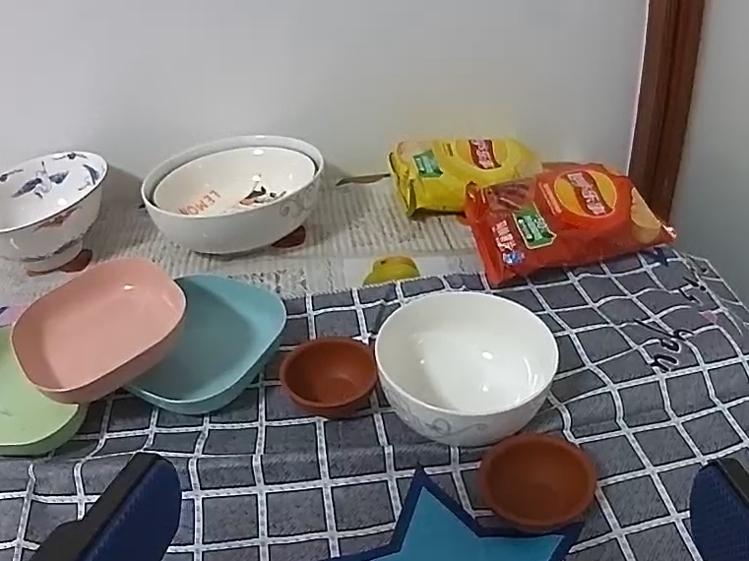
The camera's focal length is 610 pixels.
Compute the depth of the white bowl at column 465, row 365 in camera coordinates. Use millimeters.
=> 443mm
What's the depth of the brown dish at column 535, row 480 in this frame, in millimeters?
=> 366mm
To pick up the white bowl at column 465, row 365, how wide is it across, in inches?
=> 4.7in
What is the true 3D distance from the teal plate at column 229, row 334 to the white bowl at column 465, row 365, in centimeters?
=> 20.1cm
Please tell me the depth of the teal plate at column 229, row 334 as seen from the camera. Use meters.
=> 0.489m
